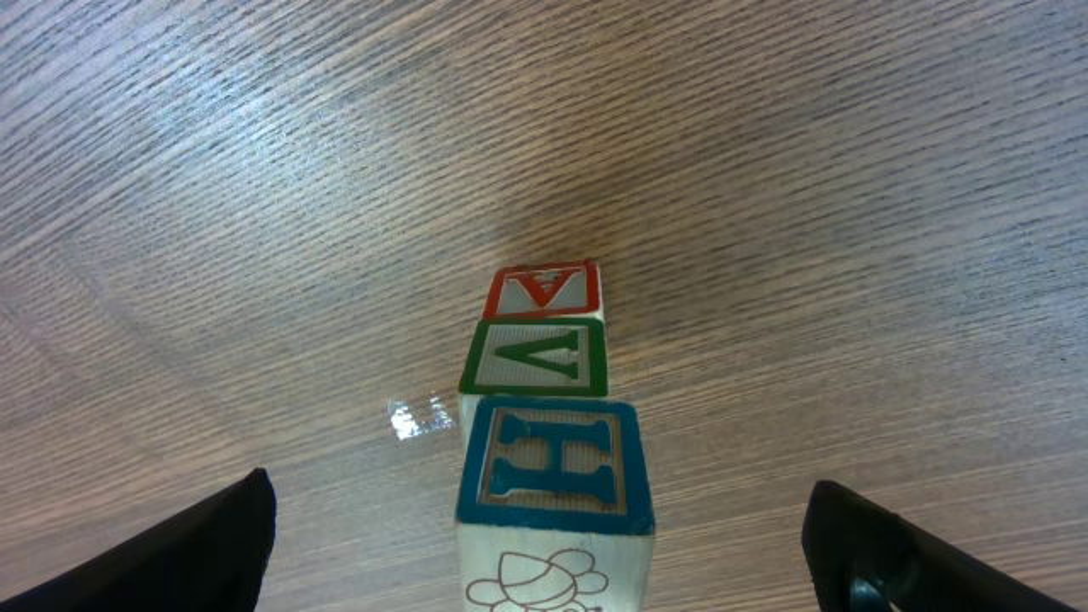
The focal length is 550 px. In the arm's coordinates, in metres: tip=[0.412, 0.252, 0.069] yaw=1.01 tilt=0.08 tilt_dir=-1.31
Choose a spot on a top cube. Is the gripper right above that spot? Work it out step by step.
Top cube: pixel (553, 289)
Where the gripper would land: (537, 507)
Error right in the picture ≈ 0.000 m
Error up in the picture ≈ 0.012 m
Picture right, in the arm's axes = (cos(yaw), sin(yaw)) = (cos(1.01), sin(1.01)) = (0.532, 0.847)
Picture up, in the arm's axes = (-sin(yaw), cos(yaw)) = (-0.847, 0.532)
Move = error right × picture right + error up × picture up = 0.000 × (0.532, 0.847) + 0.012 × (-0.847, 0.532) = (-0.010, 0.006) m
New position = tip + move = (0.412, 0.252) + (-0.010, 0.006) = (0.402, 0.258) m
Distance to move = √((-0.010)² + 0.006²) = 0.012 m
Lined up (within 0.02 m)? 0.012 < 0.02, so yes
